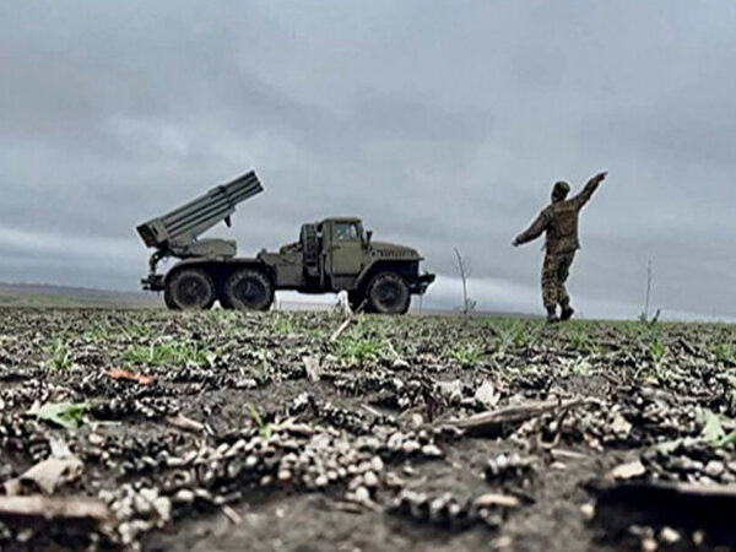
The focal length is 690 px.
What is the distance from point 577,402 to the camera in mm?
2313

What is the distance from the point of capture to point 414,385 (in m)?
3.05

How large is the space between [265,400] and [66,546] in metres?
1.50

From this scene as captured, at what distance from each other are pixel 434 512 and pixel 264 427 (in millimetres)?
849

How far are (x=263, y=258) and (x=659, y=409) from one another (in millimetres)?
15621

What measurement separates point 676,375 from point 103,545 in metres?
3.00

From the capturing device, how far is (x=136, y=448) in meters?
1.97

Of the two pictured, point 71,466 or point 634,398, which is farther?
point 634,398

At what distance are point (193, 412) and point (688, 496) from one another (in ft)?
5.88

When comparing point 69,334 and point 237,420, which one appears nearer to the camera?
point 237,420

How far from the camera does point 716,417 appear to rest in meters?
2.15

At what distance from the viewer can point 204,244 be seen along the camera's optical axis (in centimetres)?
1822

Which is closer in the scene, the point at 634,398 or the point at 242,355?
the point at 634,398

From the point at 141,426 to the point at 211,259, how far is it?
49.1ft

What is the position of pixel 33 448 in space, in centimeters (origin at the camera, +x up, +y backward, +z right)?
(-51, -197, -98)

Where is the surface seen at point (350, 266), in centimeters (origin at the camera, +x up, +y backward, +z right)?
(23, -1759, -46)

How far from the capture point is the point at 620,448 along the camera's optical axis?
2.00 m

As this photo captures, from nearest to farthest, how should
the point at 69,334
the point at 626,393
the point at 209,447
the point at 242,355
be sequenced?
the point at 209,447, the point at 626,393, the point at 242,355, the point at 69,334

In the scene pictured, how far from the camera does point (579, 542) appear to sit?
1.30 m

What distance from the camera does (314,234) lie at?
1781cm

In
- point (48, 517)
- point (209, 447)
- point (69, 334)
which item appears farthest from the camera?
point (69, 334)

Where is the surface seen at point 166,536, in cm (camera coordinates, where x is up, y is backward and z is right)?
(-53, -138, -41)

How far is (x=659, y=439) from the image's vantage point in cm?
208
